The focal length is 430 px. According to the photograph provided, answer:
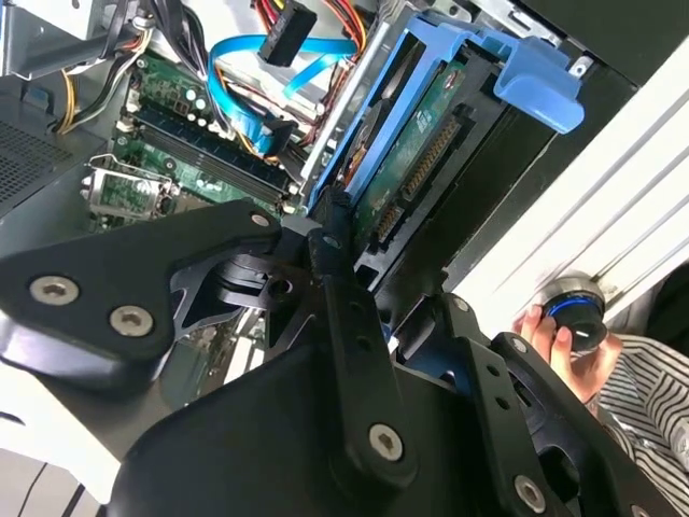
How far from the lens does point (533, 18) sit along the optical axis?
0.168m

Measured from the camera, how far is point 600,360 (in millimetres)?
448

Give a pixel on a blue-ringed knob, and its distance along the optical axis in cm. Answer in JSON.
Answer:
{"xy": [573, 301], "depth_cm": 43.1}

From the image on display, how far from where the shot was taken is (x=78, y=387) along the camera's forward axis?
0.206 ft

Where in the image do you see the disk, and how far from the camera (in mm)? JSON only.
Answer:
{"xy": [416, 163], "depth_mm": 118}

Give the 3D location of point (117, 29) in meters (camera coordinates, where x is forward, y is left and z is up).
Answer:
(0.259, 0.138, 0.139)

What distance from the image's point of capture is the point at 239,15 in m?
0.324

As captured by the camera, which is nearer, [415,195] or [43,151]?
[415,195]

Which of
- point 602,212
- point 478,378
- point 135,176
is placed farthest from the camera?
point 602,212

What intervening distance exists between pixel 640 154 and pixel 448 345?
368 millimetres

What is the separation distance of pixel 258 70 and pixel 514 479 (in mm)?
348

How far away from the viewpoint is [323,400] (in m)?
0.072

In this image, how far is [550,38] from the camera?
0.172 metres

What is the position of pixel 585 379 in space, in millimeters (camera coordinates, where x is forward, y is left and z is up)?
(448, -257, -130)

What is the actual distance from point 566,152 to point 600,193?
0.791ft

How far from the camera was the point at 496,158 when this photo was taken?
11.2cm

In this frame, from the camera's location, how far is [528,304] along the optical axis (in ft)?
1.551
